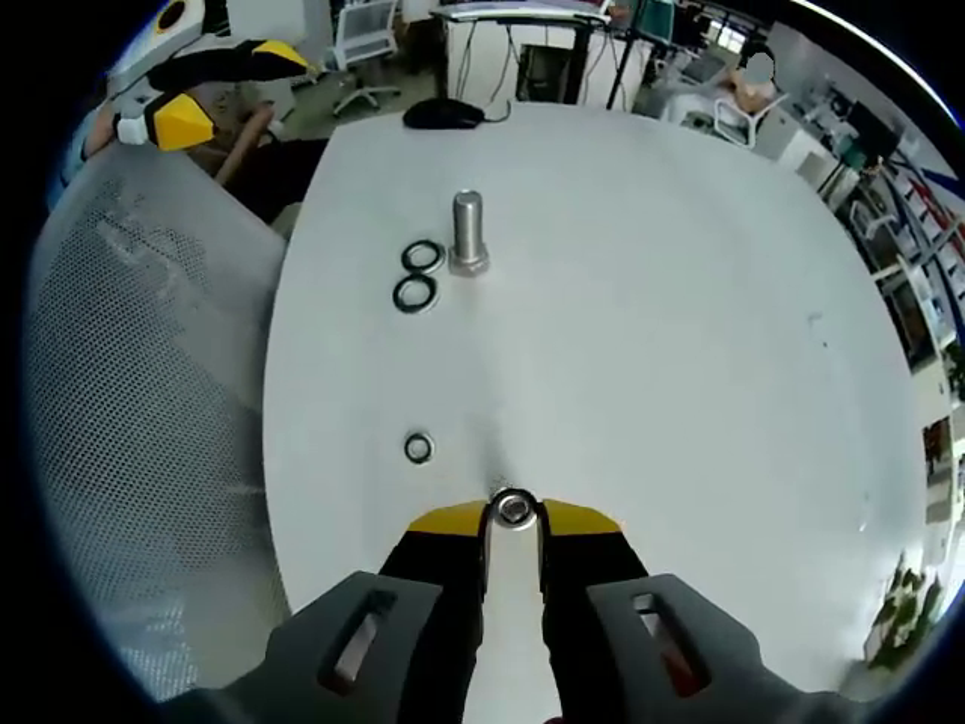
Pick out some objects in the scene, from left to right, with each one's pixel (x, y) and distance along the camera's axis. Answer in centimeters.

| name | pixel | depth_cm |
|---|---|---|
| black computer mouse | [431, 113] | 32.4 |
| silver metal bolt | [469, 257] | 22.7 |
| small metal washer | [514, 509] | 12.2 |
| silver metal bolt | [514, 512] | 12.1 |

